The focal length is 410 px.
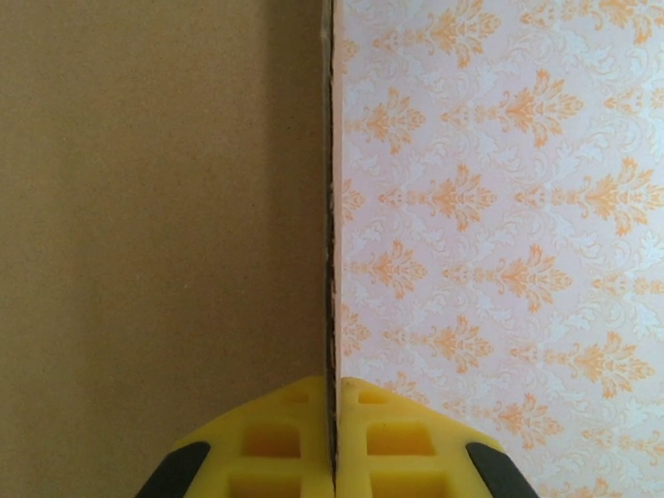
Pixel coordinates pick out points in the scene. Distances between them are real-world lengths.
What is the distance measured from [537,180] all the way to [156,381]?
1.066 ft

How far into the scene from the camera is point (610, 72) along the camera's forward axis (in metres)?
0.303

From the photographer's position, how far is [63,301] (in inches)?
4.86

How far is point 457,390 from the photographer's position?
1.339ft

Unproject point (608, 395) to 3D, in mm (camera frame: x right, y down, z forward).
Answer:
(237, 131, 350)

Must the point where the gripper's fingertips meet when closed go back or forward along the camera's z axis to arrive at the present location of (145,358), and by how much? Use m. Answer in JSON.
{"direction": "forward", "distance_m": 0.032}

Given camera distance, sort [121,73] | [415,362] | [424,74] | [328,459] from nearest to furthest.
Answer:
[328,459] < [121,73] < [424,74] < [415,362]

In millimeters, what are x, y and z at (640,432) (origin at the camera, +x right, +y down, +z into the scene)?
(261, 160, 345)

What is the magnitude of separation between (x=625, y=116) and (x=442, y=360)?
0.263 meters

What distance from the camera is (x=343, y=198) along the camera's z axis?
0.414 metres

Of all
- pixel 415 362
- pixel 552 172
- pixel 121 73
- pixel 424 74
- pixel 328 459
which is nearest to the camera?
pixel 328 459

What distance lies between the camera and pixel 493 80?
0.337 meters

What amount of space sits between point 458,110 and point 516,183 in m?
0.081

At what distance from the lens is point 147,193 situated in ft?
0.381

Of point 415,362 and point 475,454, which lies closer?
point 475,454

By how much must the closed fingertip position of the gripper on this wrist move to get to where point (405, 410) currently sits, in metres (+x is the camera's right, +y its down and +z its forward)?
(0.012, -0.005, -0.019)

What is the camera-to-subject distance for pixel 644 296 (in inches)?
12.73

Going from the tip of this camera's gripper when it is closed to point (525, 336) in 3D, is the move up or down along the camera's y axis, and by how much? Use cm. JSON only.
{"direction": "down", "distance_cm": 4.8}

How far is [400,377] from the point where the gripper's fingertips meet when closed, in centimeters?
36.1

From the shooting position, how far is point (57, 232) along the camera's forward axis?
119 millimetres

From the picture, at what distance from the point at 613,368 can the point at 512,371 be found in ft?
0.268

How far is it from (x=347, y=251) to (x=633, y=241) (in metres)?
0.249

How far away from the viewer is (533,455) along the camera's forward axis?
1.276ft

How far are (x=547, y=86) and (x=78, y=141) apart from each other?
0.334 metres

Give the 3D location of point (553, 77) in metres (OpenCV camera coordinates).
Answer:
(0.172, -0.133, 0.319)

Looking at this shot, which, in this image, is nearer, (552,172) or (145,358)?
(145,358)

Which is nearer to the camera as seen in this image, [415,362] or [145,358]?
[145,358]
